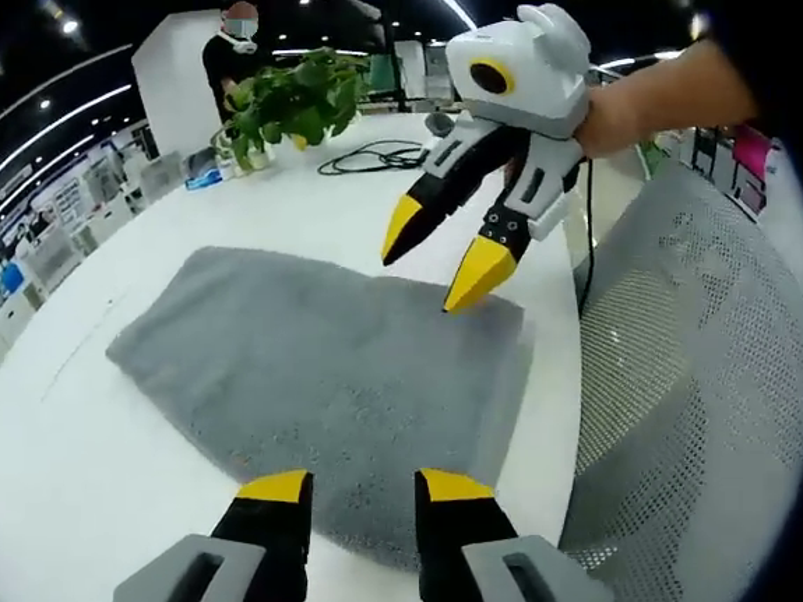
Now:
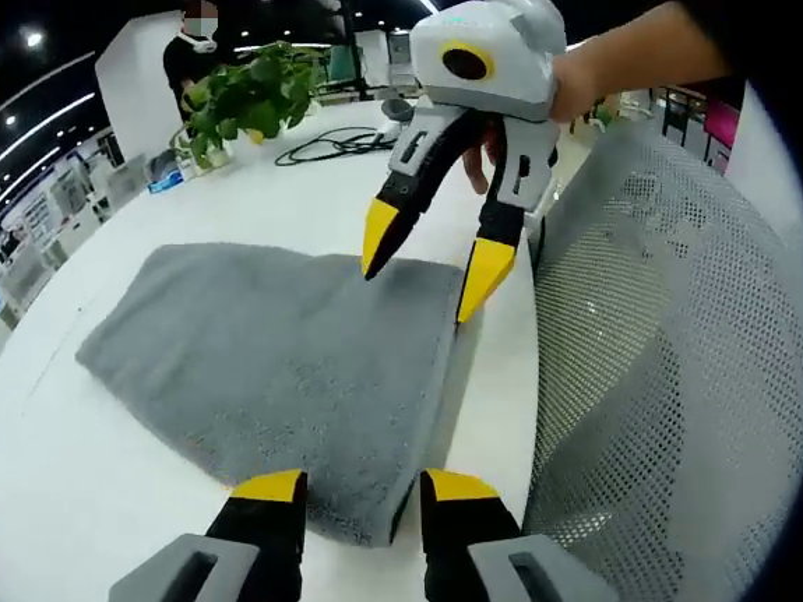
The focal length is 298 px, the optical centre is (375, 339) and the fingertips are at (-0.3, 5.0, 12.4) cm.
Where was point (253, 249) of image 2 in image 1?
[301, 261]
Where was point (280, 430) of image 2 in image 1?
[336, 457]
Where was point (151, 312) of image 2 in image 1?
[191, 316]
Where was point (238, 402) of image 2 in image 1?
[288, 424]
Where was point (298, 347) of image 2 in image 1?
[352, 368]
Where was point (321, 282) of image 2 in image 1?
[376, 305]
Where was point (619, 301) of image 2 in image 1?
[652, 336]
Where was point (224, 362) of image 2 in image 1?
[272, 377]
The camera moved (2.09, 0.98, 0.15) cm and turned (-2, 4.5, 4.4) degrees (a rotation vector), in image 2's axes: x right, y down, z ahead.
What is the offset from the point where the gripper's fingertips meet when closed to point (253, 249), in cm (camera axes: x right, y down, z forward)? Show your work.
In image 1: (301, 261)
Lens distortion: too large to triangulate
Depth ~ 26.4 cm
Right of the camera ~ -12.0 cm
Down from the camera ~ -8.9 cm
Offset = (right, down, depth) - fingertips = (-12.0, -8.9, 26.4) - (-0.3, 5.0, 12.4) = (-11.7, -13.9, 14.0) cm
If I closed now, would that point be between the fingertips? no
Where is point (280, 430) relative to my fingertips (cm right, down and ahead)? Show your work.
In image 1: (336, 457)
Lens distortion: too large to triangulate
Depth ~ 14.9 cm
Right of the camera ~ -5.1 cm
Down from the camera ~ 4.9 cm
Offset = (right, down, depth) - fingertips = (-5.1, 4.9, 14.9) - (-0.3, 5.0, 12.4) = (-4.8, -0.1, 2.5) cm
If I closed now, would that point be between the fingertips? no
